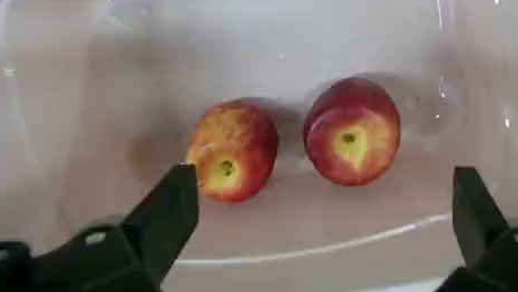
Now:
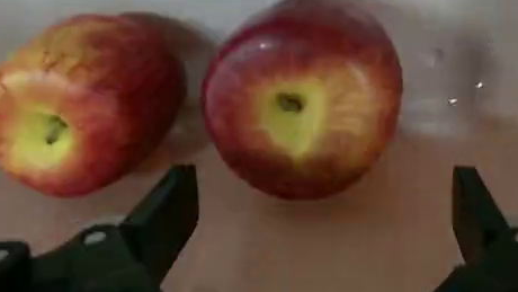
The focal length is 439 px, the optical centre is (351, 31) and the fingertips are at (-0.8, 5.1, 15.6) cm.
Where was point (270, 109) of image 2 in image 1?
[340, 143]
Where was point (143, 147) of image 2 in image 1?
[270, 171]
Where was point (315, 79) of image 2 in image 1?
[360, 125]
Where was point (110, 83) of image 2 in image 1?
[256, 140]
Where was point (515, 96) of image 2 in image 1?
[459, 119]
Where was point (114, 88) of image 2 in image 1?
[258, 142]
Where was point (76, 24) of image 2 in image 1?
[226, 111]
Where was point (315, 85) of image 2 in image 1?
[360, 128]
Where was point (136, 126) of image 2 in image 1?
[267, 160]
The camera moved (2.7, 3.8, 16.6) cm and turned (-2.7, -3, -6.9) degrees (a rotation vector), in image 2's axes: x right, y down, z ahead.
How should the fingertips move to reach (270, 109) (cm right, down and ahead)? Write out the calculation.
In image 1: (340, 143)
Lens distortion: small
Without the rotation = (340, 143) rotated by (2.7, 3, 6.9) degrees = (351, 120)
Disparity in x = 351 − 270 = 81 px
Pixels from centre = 351 − 351 = 0 px
Depth = (focal length × move right − pixels from centre × move ahead) ÷ disparity = (439 × 2.7 − 0 × 16.6) ÷ 81 = (1185.3 − 0) ÷ 81 = 1185.3 ÷ 81 = 14.6 cm
Right of the camera = (x − centre x) × depth ÷ focal length = (270 − 351) × 14.6 ÷ 439 = -2.7 cm
Down from the camera = (y − centre y) × depth ÷ focal length = (109 − 31) × 14.6 ÷ 439 = 2.6 cm
Offset = (right, down, depth) − fingertips = (-2.7, 2.6, 14.6) − (-0.8, 5.1, 15.6) = (-1.9, -2.5, -1.0) cm
Between the fingers? no
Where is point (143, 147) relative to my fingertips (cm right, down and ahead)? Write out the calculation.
In image 1: (270, 171)
Lens distortion: small
Without the rotation = (270, 171) rotated by (2.7, 3, 6.9) degrees = (280, 138)
Disparity in x = 280 − 143 = 137 px
Pixels from centre = 280 − 351 = -71 px
Depth = (focal length × move right − pixels from centre × move ahead) ÷ disparity = (439 × 2.7 − (-71) × 16.6) ÷ 137 = (1185.3 − (-1178.6)) ÷ 137 = 2363.9 ÷ 137 = 17.3 cm
Right of the camera = (x − centre x) × depth ÷ focal length = (143 − 351) × 17.3 ÷ 439 = -8.2 cm
Down from the camera = (y − centre y) × depth ÷ focal length = (147 − 31) × 17.3 ÷ 439 = 4.6 cm
Offset = (right, down, depth) − fingertips = (-8.2, 4.6, 17.3) − (-0.8, 5.1, 15.6) = (-7.4, -0.5, 1.7) cm
Between the fingers? no
